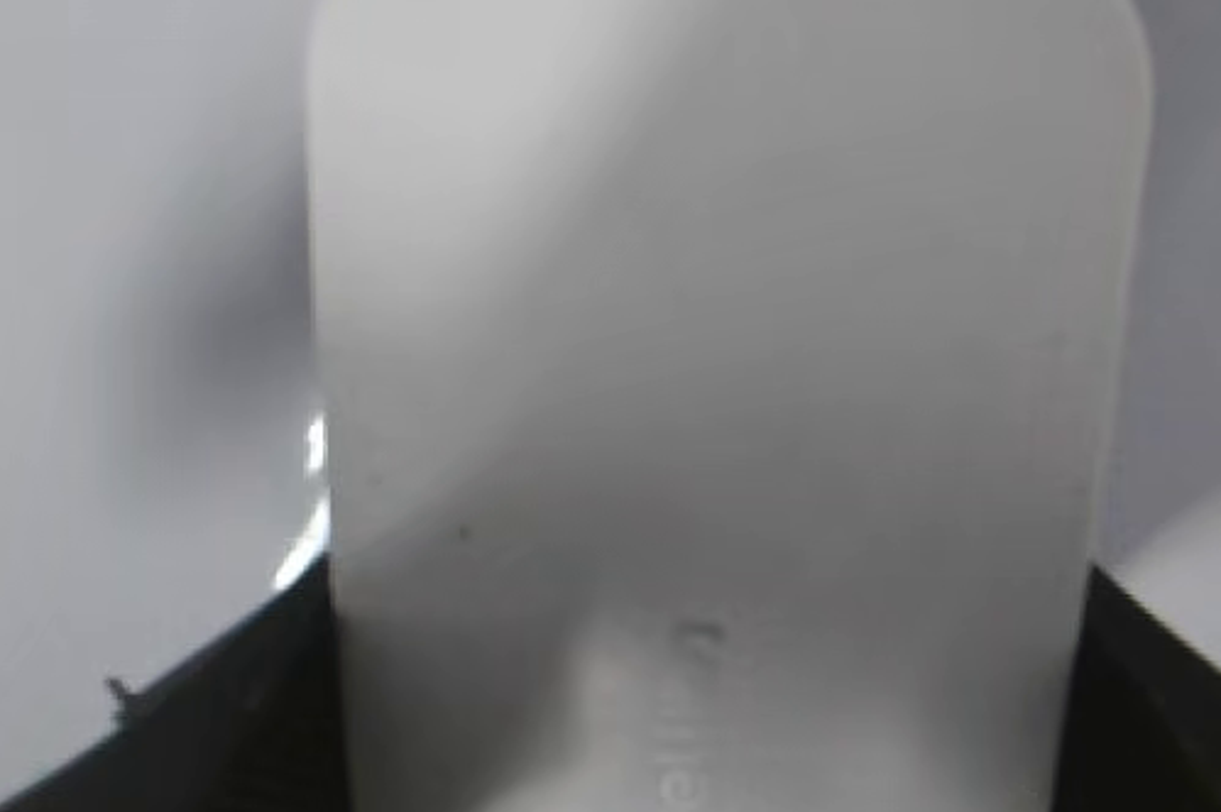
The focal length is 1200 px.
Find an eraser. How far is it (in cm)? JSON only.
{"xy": [732, 360], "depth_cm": 9.1}
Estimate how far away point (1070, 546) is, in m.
0.094
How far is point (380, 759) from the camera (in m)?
0.101
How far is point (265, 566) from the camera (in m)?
0.145
